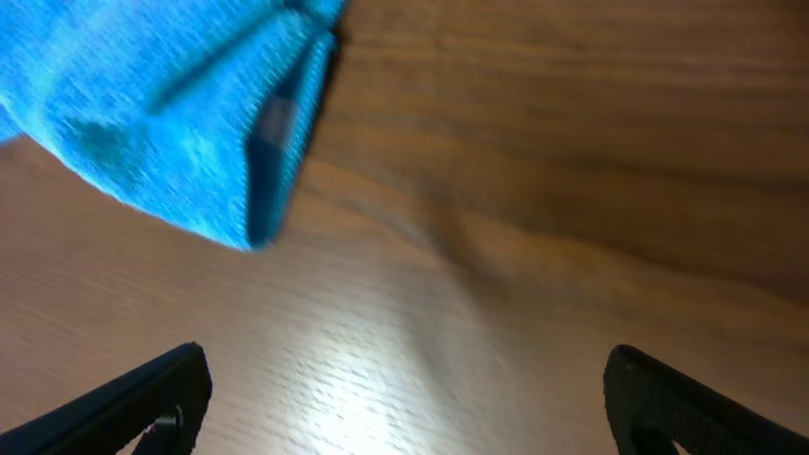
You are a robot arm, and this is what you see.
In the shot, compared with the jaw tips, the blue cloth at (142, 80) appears higher.
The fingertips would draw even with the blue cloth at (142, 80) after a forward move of 4 inches.
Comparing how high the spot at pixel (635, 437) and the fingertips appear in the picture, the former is lower.
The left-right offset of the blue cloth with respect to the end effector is 4 inches left.
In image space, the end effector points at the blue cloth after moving up.
